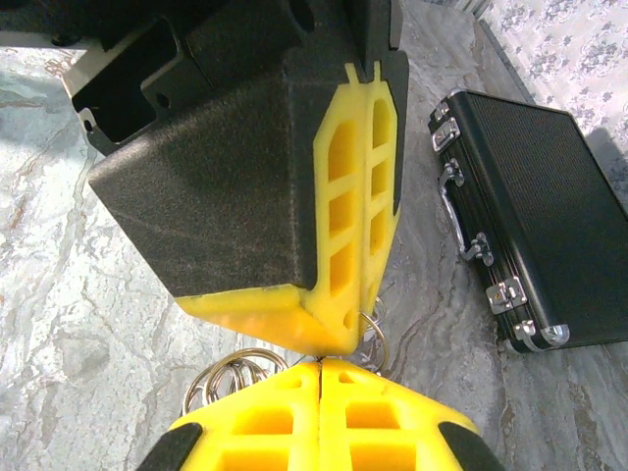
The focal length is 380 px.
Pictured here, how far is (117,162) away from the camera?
75 millimetres

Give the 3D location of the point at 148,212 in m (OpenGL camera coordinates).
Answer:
(-0.033, 0.005, -0.076)

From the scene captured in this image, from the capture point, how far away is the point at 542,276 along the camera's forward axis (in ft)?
1.139

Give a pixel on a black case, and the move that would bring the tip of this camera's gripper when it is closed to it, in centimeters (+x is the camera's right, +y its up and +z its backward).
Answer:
(530, 226), offset (21.0, 4.5, -28.0)

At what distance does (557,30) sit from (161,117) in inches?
29.17

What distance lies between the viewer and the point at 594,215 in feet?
1.378

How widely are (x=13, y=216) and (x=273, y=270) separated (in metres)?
0.309

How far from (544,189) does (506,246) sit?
97mm

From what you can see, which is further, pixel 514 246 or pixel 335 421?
pixel 514 246

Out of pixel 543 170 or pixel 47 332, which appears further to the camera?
pixel 543 170

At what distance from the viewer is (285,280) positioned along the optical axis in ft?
0.209

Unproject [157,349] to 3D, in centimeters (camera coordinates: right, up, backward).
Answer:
(-11.4, -8.2, -27.5)

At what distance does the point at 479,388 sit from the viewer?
13.75 inches

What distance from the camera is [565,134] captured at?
47.8 cm

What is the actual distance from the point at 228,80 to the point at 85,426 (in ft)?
0.874

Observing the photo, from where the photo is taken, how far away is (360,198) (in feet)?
0.255

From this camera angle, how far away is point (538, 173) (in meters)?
0.419

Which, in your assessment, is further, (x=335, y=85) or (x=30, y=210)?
(x=30, y=210)
